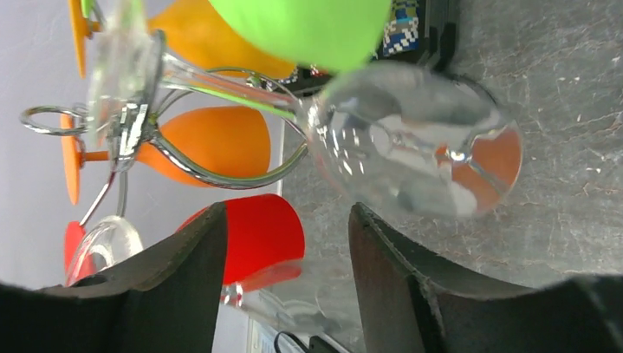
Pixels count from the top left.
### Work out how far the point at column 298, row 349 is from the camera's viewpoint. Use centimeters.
approximately 61.1 centimeters

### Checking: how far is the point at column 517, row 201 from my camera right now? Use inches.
approximately 13.7 inches

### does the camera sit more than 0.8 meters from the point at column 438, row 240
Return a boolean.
false

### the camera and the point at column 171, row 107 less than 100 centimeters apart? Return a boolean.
true

